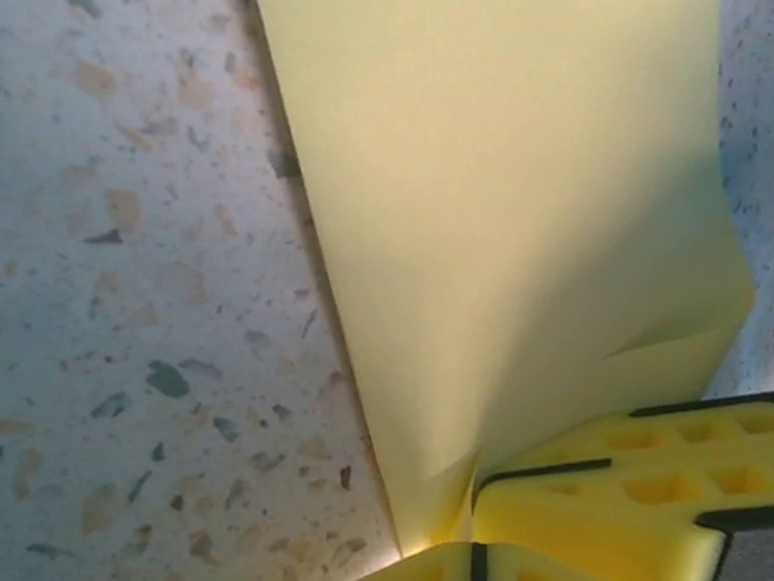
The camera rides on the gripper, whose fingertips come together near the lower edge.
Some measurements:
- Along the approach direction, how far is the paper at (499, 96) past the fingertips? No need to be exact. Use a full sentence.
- Only counting the approach direction, the paper at (499, 96) is forward of the fingertip plane by 0.03m.
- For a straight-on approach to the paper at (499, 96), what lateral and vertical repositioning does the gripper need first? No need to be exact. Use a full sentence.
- The planar move that aligns the end effector with the paper at (499, 96) is 0.00m to the right and 0.06m up.
